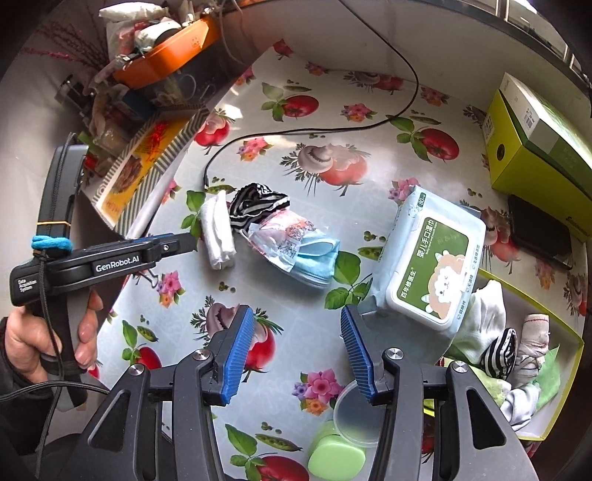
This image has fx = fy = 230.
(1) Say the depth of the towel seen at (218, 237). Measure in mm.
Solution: about 264 mm
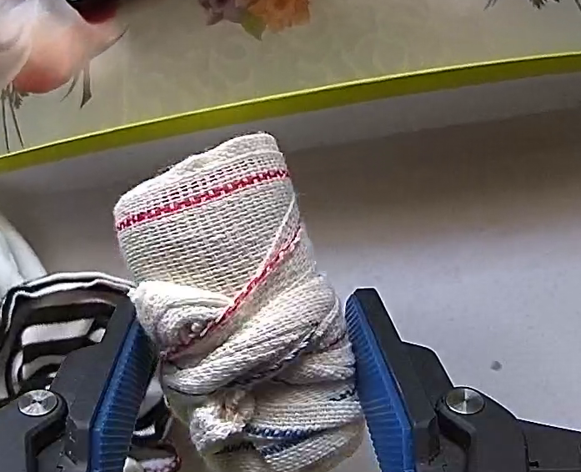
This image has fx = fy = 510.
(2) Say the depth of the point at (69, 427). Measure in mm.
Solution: about 75 mm
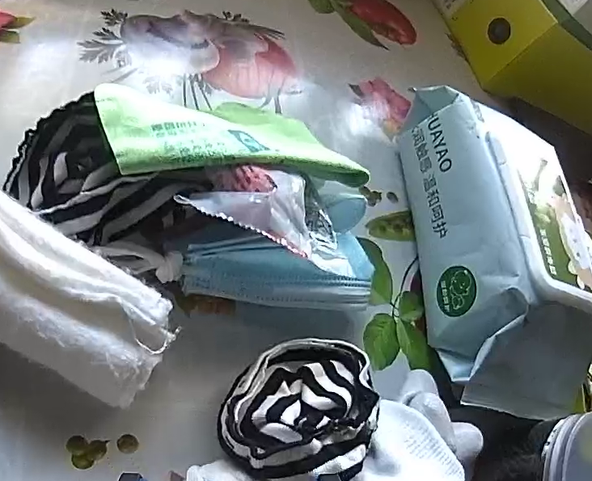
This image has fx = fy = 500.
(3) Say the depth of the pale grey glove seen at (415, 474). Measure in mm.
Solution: about 160 mm
